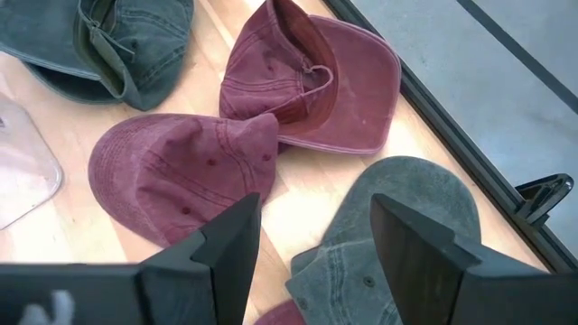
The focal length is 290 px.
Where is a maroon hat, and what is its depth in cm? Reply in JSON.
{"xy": [177, 163], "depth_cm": 28.8}
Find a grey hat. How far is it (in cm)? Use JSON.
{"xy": [338, 288], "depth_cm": 24.2}
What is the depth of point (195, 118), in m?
0.295
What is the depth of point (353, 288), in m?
0.244
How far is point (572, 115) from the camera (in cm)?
132.7
